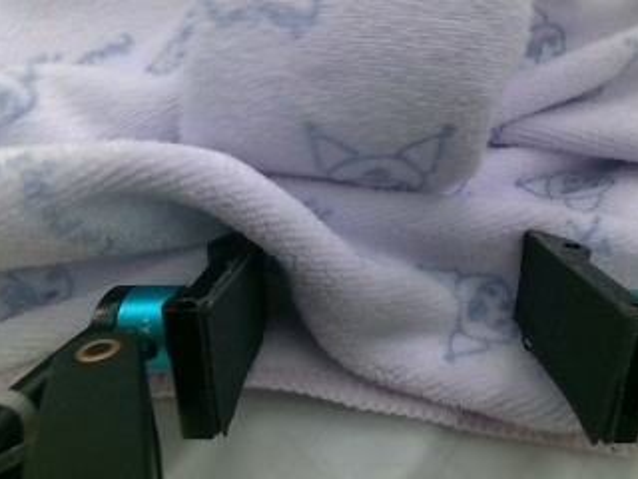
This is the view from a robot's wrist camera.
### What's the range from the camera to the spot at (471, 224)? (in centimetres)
approximately 11.1 cm

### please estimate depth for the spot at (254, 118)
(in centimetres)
approximately 9.7 cm

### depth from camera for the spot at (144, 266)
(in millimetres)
approximately 113 mm

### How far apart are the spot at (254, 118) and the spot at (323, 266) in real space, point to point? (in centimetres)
approximately 3.6 cm

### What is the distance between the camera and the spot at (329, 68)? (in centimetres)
approximately 8.8 cm

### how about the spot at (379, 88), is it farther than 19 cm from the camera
no

